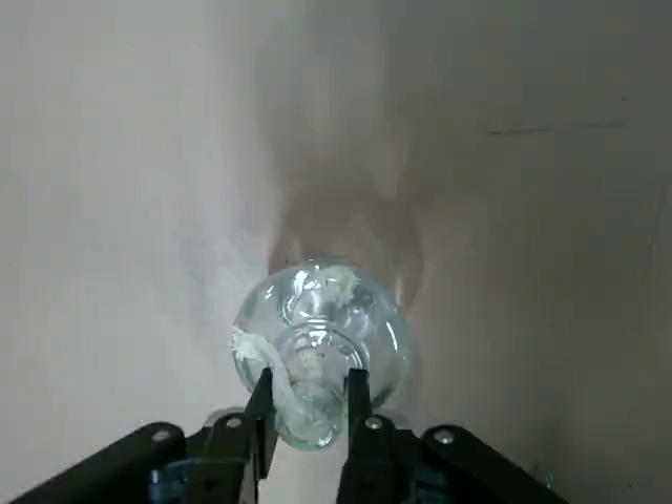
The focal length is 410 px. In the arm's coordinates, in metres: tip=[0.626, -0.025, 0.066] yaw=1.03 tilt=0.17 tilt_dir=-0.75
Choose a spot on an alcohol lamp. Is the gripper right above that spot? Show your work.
Alcohol lamp: pixel (316, 338)
Spot straight below the gripper: (316, 389)
Error right in the picture ~ -0.001 m
Error up in the picture ~ 0.015 m
Picture right, in the arm's axes = (cos(yaw), sin(yaw)) = (cos(1.03), sin(1.03)) = (0.515, 0.857)
Picture up, in the arm's axes = (-sin(yaw), cos(yaw)) = (-0.857, 0.515)
Move = error right * picture right + error up * picture up = -0.001 * (0.515, 0.857) + 0.015 * (-0.857, 0.515) = (-0.013, 0.007) m
New position = tip + move = (0.626, -0.025) + (-0.013, 0.007) = (0.613, -0.018) m
Length of the move = sqrt((-0.013)**2 + 0.007**2) = 0.015 m
Lined up (within 0.02 m)? 0.015 < 0.02, so yes
